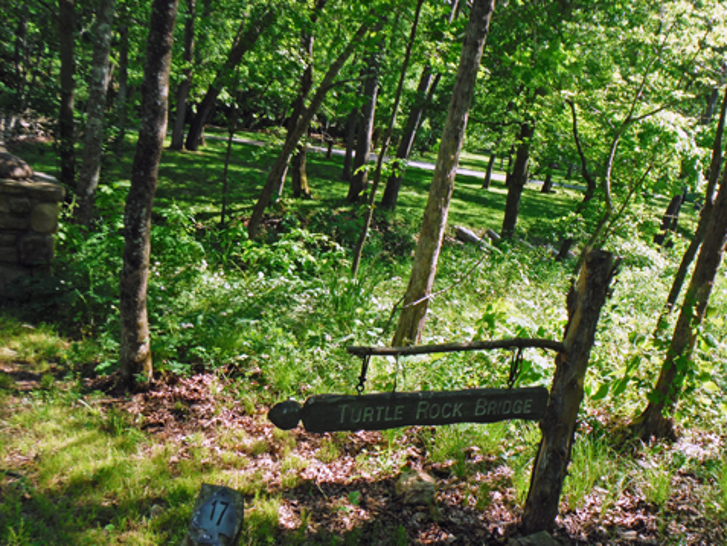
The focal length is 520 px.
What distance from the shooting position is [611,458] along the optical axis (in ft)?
13.4

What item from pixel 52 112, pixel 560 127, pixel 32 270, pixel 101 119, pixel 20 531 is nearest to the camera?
pixel 20 531

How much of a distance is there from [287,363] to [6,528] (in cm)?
233

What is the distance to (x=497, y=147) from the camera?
603 inches

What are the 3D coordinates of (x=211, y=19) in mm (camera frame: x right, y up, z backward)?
(-3319, 5538, -11549)

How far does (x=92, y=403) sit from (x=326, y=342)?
6.63 feet

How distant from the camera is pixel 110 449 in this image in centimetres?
361

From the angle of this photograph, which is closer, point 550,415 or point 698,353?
point 550,415

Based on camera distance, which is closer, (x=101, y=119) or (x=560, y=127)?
(x=101, y=119)

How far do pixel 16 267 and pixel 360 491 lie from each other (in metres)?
4.00

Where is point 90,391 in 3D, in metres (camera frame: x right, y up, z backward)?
(-2.16, -0.94, -4.19)

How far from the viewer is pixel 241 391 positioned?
14.7 ft

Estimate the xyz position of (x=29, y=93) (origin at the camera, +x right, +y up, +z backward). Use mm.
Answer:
(-5148, 2763, -8221)

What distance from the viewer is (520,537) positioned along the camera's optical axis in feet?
10.7

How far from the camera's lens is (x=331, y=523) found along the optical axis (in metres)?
3.36

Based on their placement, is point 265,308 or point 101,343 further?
point 265,308

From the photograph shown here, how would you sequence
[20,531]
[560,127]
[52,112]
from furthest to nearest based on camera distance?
1. [560,127]
2. [52,112]
3. [20,531]

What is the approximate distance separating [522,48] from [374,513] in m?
5.28

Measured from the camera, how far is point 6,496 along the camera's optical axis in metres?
3.05

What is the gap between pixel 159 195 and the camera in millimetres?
12558

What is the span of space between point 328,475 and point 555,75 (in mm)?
5142

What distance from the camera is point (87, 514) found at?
3091 mm

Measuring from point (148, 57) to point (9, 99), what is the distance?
5843mm
